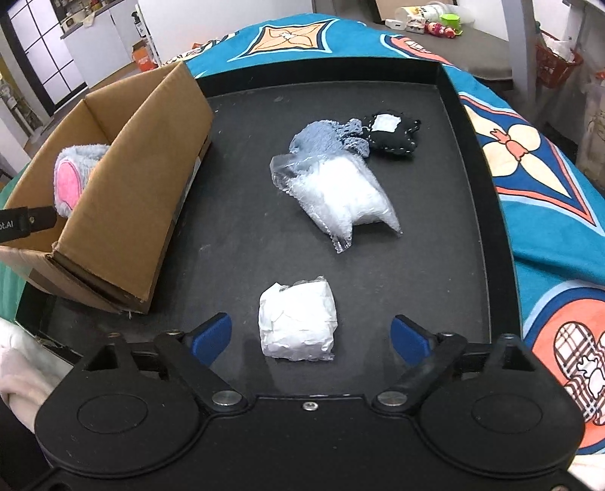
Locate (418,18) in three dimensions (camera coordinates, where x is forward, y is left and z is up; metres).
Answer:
(0.445, -0.247, 0.525)

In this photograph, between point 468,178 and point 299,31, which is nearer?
point 468,178

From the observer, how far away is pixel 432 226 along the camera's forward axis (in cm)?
18.5

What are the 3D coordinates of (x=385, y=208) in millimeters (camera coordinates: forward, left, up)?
(170, -47, 25)

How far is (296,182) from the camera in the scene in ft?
0.607

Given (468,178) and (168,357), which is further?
(468,178)

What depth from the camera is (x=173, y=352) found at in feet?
0.241

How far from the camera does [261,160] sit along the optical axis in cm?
23.6

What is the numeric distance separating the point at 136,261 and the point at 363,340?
0.486 feet

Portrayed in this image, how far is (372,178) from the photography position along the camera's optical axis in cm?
17.7

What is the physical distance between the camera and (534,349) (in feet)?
0.455

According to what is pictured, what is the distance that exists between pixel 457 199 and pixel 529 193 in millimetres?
81

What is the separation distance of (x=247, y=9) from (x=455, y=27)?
1.172 meters

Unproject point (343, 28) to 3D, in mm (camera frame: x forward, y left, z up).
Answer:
(397, -60, 402)

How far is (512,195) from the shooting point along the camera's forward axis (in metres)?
0.192

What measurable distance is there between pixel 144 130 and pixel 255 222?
10.6cm

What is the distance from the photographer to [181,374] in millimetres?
63

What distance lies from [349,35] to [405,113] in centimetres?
26.9

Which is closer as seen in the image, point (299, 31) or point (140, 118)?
point (140, 118)

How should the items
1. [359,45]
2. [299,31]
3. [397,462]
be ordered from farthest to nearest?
[299,31]
[359,45]
[397,462]

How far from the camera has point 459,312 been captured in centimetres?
15.6

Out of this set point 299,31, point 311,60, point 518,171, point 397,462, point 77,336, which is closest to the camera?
point 397,462

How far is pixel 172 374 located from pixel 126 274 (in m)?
0.110
